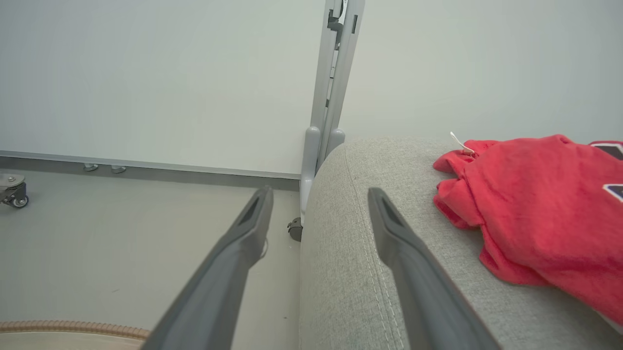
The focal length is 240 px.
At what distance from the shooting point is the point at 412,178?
0.27 metres

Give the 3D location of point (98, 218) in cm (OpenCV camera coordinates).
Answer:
(-53.4, 11.0, 59.3)

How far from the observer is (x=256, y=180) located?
79.8cm

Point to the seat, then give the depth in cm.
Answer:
[350,253], 22.3 cm

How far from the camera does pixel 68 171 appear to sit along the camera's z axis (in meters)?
0.72

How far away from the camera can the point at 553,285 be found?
154 mm

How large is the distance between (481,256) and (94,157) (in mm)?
896

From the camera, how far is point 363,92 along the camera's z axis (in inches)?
23.47

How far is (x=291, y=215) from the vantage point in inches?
26.87

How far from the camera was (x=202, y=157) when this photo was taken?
2.238 ft

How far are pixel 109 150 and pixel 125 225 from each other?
0.756 feet

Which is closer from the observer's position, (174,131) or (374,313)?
(374,313)

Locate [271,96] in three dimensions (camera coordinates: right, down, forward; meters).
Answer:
(-0.095, -0.198, 0.593)

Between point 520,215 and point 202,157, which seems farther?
point 202,157

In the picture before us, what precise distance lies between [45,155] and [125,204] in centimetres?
28.8

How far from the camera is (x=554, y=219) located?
14.7cm

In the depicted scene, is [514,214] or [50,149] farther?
[50,149]

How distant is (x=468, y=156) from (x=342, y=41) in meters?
0.41

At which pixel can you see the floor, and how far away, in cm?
(146, 253), 53.4 cm
